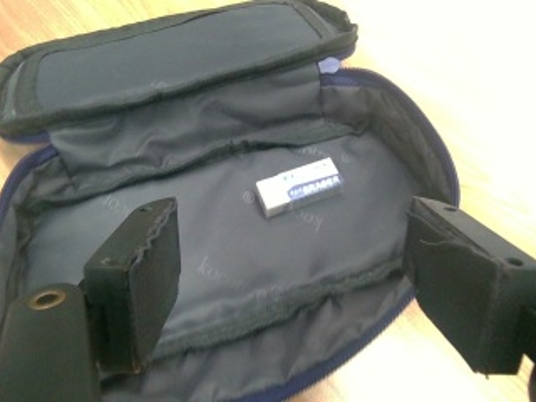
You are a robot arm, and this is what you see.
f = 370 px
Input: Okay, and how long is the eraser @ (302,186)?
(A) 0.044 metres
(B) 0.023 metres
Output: (A)
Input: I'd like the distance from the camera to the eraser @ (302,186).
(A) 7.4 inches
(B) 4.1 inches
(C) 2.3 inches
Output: (A)
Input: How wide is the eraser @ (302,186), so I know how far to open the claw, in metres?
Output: 0.019 metres
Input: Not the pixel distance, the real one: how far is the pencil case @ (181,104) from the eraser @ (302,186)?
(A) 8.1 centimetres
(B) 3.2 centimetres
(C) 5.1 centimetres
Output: (A)
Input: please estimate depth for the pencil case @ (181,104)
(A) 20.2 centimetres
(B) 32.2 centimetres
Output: (A)
